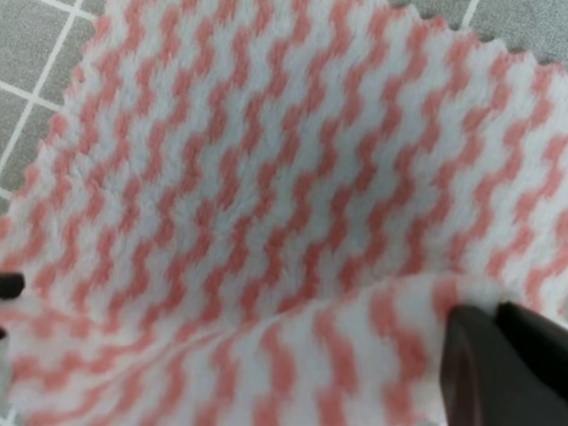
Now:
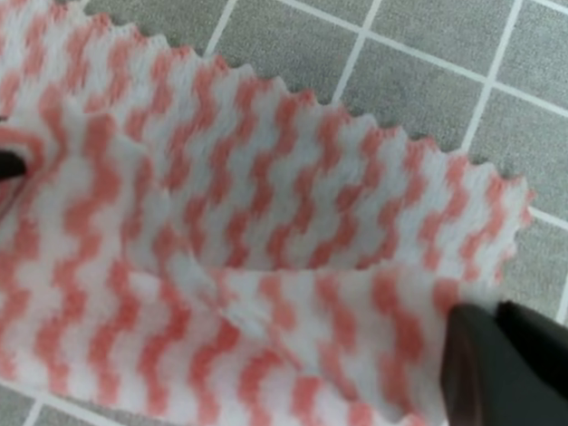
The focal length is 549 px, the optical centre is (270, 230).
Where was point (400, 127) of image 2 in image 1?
[529, 51]
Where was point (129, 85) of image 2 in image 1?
[271, 18]
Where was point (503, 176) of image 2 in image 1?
out of view
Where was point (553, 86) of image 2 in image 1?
out of view
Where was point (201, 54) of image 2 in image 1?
out of view
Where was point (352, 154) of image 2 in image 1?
[480, 78]
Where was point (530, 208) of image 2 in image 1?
out of view
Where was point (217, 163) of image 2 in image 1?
[350, 88]
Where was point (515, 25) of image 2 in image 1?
out of view
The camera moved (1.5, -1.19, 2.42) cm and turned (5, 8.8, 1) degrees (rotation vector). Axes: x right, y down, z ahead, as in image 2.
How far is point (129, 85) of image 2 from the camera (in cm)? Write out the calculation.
Match in image 1: (271, 18)
Lens distortion: small
With the camera's turn undone = (271, 18) rotated by (-5, -8.8, -1) degrees = (184, 70)
Shift in x = 184 - 129 = 55 px
Pixels from centre = 184 - 270 = -86 px
Depth = (focal length × move right - pixels from centre × move ahead) / shift = (549 × 1.5 - (-86) × 2.42) / 55 = (823.5 - (-208.12)) / 55 = 1031.62 / 55 = 18.8 cm
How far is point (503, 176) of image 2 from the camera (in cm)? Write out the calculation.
Match in image 1: out of view, so can't triangulate
Estimated depth ≈ 20.4 cm
